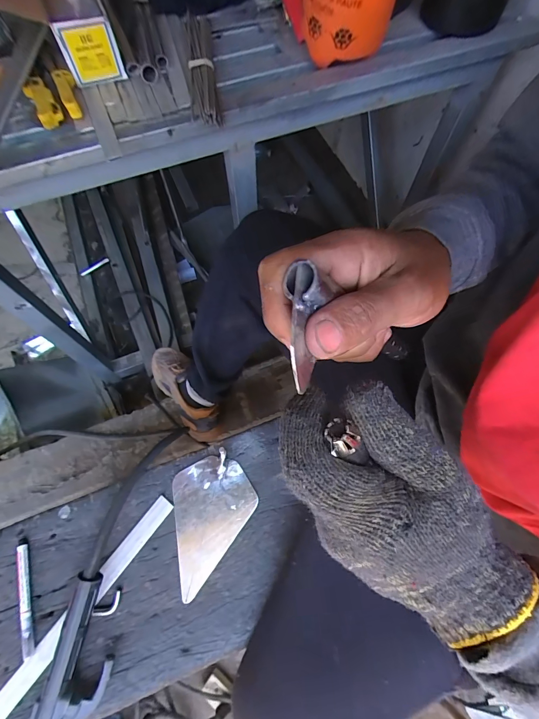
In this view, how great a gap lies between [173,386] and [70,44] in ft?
1.871

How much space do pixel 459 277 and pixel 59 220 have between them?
175.5cm

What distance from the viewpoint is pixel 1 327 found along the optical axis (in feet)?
4.053

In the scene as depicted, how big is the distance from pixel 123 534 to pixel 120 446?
373 millimetres

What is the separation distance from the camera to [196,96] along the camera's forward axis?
0.477 m

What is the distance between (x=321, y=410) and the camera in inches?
6.92

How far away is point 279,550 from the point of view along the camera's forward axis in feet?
1.433

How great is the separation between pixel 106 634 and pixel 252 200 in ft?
2.482

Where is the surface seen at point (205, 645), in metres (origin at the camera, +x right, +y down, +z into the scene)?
(-0.080, 0.354, 0.405)

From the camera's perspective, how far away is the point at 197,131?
0.505m

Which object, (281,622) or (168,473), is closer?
(281,622)

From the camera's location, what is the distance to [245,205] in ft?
2.298

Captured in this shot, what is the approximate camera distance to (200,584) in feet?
1.395

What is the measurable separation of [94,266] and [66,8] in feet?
2.603

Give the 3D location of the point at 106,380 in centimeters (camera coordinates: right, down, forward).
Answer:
(-53.8, 7.0, 108.0)

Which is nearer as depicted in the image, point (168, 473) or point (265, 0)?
point (168, 473)

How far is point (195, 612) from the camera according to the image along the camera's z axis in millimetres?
417

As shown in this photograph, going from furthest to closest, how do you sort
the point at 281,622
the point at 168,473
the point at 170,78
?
the point at 170,78 → the point at 168,473 → the point at 281,622

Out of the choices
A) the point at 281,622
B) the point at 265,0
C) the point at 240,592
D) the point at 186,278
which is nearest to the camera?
the point at 281,622

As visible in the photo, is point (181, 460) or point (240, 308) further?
point (240, 308)

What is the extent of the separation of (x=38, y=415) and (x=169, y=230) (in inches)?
33.40

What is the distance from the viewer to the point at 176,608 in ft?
1.376

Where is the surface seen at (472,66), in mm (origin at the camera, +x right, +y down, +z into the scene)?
(401, -577, 644)
